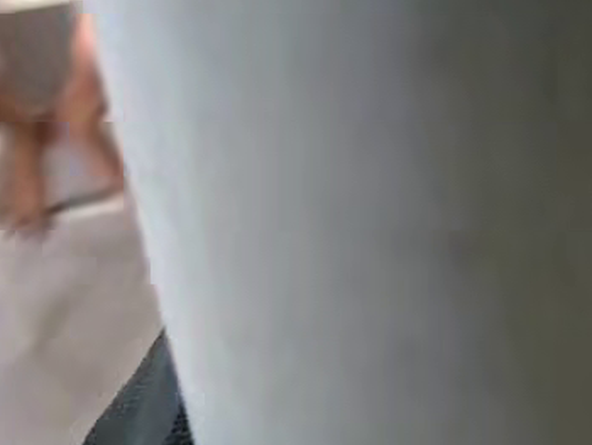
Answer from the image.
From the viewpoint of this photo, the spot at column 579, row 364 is 7.3 centimeters away.
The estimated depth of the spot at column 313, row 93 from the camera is 6.3 centimeters.
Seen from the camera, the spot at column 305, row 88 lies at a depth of 6.3 centimeters.
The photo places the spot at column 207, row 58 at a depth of 6.6 centimeters.
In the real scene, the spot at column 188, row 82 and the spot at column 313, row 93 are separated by 1.3 centimeters, point to point.
